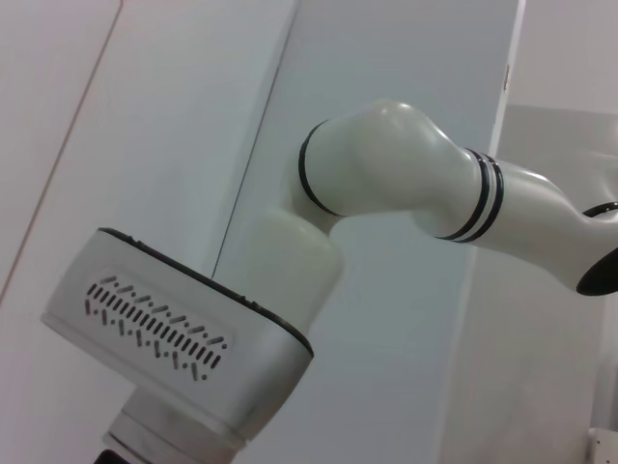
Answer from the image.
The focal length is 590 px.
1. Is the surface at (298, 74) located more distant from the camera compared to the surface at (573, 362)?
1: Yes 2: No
2
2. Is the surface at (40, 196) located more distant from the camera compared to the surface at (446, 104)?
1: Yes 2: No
2
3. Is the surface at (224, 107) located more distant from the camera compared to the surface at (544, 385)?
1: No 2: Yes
1
